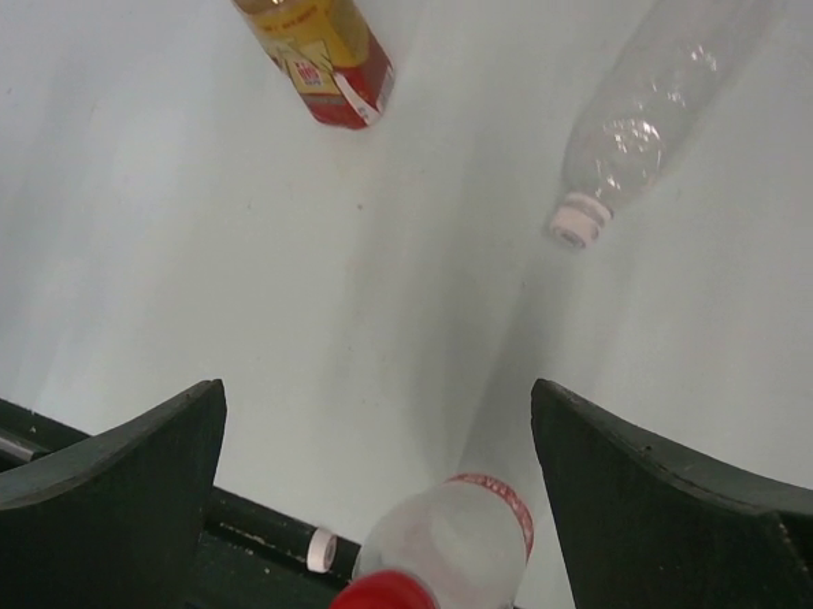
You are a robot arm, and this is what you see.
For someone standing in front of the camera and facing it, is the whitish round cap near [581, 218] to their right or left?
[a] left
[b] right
[a] left
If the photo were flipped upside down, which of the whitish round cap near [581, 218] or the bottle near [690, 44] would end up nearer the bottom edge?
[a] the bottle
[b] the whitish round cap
[a] the bottle
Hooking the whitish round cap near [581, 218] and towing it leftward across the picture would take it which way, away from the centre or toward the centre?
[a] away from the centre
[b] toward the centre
[b] toward the centre
